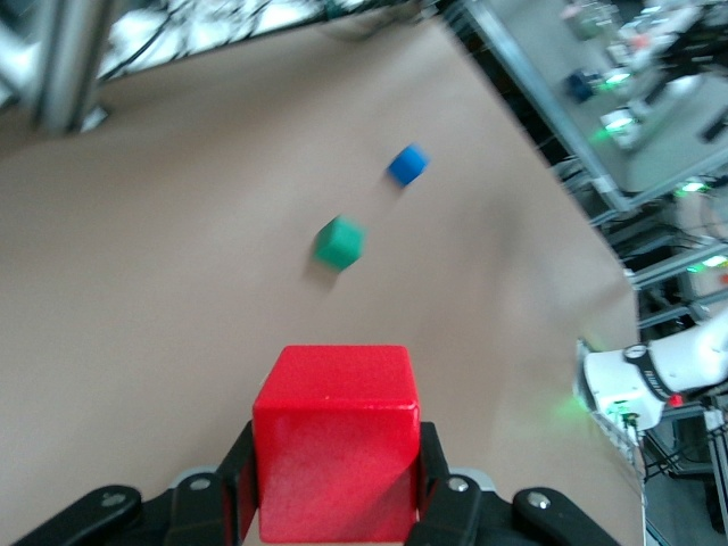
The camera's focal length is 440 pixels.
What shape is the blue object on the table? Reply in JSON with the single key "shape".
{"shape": "cube"}

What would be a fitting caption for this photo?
A robot gripper holds a red block above a table with a green block and a blue block on it.

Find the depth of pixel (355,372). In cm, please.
15cm

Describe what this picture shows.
A black gripper grasps a red block over a beige tabletop where a green and a blue block rest, with a white robot arm and metal framing off to the right.

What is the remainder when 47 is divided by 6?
The remainder is 5.

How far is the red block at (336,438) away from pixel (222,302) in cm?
42cm

